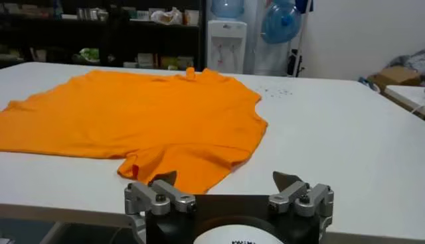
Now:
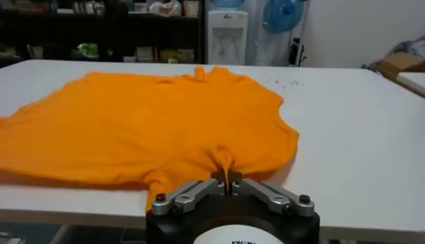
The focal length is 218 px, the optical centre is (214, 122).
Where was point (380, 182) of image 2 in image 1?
[353, 189]
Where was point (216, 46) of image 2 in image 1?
[215, 55]
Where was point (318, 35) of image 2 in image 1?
[316, 47]
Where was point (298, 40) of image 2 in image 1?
[296, 51]
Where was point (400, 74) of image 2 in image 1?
[387, 87]
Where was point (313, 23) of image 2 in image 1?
[311, 35]
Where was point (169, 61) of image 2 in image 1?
[169, 68]
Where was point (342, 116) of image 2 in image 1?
[326, 125]
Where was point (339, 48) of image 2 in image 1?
[336, 60]
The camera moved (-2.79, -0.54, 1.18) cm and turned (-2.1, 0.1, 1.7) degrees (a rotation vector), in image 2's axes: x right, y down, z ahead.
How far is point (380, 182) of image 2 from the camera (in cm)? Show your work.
Match in image 1: (353, 189)
Lens distortion: small
With the camera's turn undone = (353, 189) rotated by (2.1, -0.1, -1.7) degrees = (353, 176)
Parallax in x = 353 - 380 = -27 px
Pixels from centre = 353 - 214 = 139 px
Depth = (focal length · move right - pixels from centre · move ahead) / parallax = (218 · (-2.79) - 139 · 1.18) / (-27) = (-608.22 - 164.02) / (-27) = -772.24 / (-27) = 28.6 cm
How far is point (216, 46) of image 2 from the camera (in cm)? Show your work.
Match in image 1: (215, 55)
Lens distortion: small
With the camera's turn undone = (215, 55) rotated by (2.1, -0.1, -1.7) degrees = (212, 46)
Parallax in x = 212 - 216 = -4 px, too small to triangulate
Estimated depth ≈ 172.0 cm
